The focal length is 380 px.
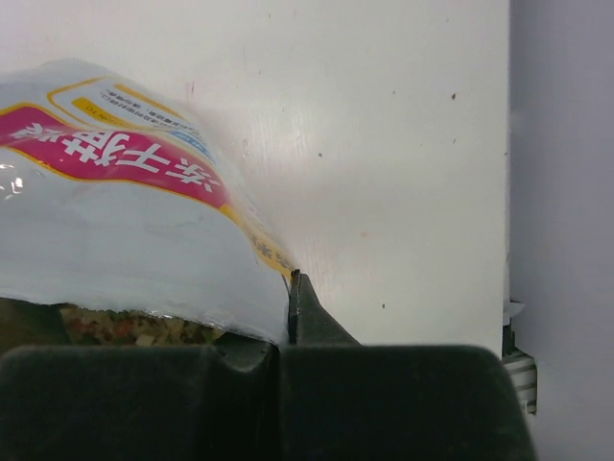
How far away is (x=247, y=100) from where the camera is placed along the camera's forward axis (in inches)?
16.44

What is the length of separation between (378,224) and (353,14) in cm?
24.7

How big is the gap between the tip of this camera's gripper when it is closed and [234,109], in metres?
0.318

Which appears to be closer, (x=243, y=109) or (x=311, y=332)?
(x=311, y=332)

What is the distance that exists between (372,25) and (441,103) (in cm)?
12.6

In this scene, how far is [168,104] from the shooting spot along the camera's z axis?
0.397 metres

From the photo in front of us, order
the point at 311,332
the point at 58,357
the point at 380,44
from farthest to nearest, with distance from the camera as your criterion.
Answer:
the point at 380,44 → the point at 311,332 → the point at 58,357

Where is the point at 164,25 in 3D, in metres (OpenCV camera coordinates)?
(-0.151, -0.215, 0.388)

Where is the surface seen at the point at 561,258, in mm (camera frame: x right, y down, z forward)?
(326, 34, 482)

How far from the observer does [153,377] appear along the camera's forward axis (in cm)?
3.3

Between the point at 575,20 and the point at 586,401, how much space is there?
46.5 centimetres

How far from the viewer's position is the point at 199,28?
0.396 metres

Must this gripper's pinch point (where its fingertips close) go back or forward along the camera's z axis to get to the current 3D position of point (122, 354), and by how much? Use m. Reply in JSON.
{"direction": "back", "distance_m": 0.116}

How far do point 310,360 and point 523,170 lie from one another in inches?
22.42

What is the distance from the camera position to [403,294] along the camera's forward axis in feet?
1.629

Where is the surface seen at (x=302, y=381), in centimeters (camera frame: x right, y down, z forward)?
(-0.1, 1.3, 3.3)

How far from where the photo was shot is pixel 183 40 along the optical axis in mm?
394

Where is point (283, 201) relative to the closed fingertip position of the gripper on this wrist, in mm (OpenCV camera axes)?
(-25, -56, 294)

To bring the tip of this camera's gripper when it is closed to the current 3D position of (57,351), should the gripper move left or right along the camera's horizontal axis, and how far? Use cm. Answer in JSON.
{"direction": "left", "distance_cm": 1.7}

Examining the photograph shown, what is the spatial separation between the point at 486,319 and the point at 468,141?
0.250 meters

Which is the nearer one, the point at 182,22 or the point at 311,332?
the point at 311,332

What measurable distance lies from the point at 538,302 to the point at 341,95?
39.4 cm

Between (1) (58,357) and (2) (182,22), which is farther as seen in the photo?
(2) (182,22)

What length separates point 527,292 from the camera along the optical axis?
0.540 metres

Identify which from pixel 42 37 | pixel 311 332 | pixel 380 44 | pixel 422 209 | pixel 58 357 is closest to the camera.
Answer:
pixel 58 357

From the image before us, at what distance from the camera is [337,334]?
0.285ft

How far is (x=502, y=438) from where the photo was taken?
0.095ft
